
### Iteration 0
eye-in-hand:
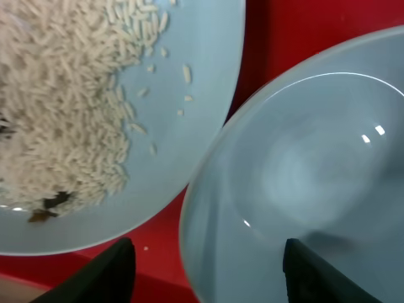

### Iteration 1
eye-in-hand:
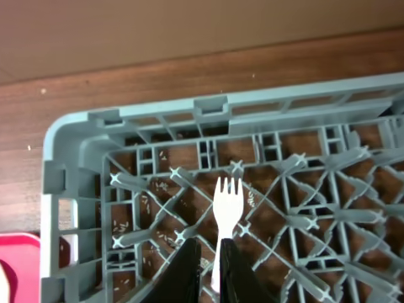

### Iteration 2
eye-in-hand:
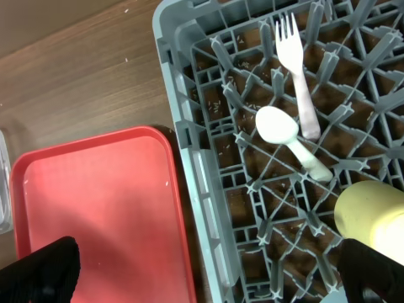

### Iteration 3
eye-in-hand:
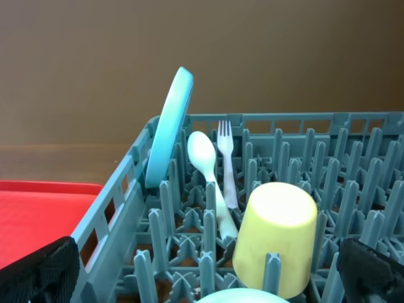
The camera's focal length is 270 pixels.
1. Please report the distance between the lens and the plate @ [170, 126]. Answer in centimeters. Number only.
32.5
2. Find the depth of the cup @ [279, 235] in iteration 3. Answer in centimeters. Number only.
21.4
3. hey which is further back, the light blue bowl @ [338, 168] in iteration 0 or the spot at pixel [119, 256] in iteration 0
light blue bowl @ [338, 168] in iteration 0
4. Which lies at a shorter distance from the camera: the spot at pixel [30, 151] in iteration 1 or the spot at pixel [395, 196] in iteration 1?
spot at pixel [395, 196] in iteration 1
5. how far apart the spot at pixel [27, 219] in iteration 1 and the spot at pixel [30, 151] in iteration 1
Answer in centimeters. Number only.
8.4
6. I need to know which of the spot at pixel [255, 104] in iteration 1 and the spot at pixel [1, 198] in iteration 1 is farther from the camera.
spot at pixel [1, 198] in iteration 1
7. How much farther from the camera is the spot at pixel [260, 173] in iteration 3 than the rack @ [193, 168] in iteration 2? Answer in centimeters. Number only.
16.0
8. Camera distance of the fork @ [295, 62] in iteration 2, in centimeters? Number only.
27.3
